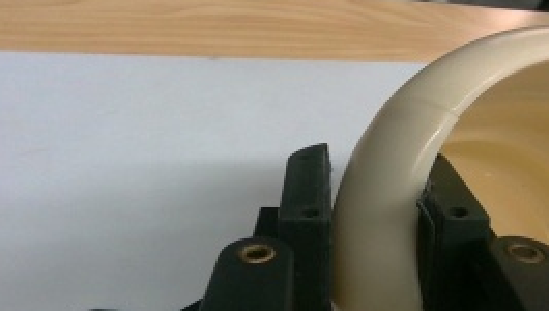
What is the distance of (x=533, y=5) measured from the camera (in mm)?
1659

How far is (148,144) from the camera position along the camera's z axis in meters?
0.220

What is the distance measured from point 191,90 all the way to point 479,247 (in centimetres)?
19.6

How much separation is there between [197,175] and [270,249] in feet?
0.479

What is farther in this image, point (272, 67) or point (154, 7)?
point (154, 7)

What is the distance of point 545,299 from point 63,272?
0.171 metres

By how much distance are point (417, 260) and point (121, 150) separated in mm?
167

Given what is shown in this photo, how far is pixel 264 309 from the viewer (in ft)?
0.196

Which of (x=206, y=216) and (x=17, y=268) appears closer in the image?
(x=17, y=268)

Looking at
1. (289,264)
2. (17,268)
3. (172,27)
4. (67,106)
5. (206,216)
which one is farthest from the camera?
(172,27)

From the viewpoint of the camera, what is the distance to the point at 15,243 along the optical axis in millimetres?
183

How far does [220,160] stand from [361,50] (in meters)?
0.156

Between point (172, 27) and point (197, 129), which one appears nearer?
point (197, 129)

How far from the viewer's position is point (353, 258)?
0.085 m

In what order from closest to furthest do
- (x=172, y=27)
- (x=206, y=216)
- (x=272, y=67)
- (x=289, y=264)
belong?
(x=289, y=264)
(x=206, y=216)
(x=272, y=67)
(x=172, y=27)

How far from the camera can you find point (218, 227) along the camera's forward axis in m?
0.201

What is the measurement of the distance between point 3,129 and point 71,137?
0.092 feet

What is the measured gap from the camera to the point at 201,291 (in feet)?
0.603

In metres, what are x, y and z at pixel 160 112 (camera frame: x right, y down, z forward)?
(-0.056, -0.021, 0.232)

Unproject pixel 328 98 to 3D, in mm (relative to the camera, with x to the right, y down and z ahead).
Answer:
(32, -33, 260)

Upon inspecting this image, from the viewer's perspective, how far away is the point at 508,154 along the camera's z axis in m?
0.155

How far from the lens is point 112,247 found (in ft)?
0.617

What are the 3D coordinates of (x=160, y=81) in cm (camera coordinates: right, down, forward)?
(-5.9, -3.8, 24.5)
